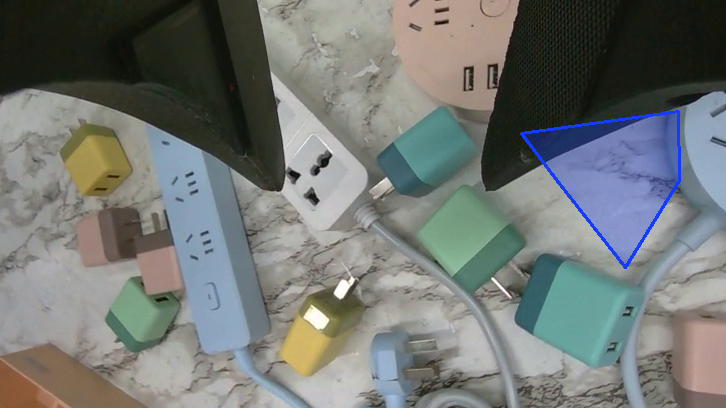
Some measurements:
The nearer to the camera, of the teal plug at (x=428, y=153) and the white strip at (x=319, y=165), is the teal plug.
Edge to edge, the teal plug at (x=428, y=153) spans 1.3 in.
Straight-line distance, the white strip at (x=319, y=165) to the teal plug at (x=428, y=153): 2.8 in.
